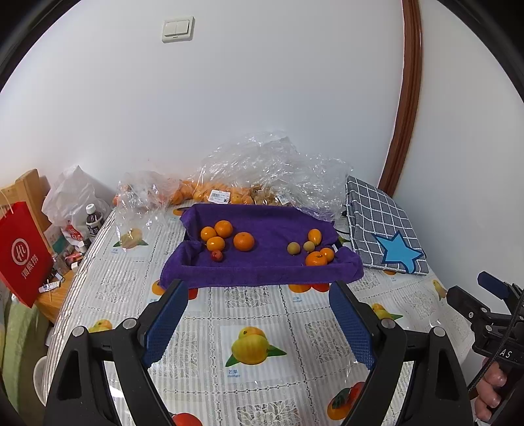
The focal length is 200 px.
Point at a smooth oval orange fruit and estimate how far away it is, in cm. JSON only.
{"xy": [242, 242], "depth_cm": 39.8}
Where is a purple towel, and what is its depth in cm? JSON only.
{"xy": [273, 226], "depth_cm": 48.7}
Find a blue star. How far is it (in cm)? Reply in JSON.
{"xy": [397, 252], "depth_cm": 42.7}
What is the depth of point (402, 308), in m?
0.312
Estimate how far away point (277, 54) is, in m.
0.419
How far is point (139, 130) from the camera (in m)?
0.485
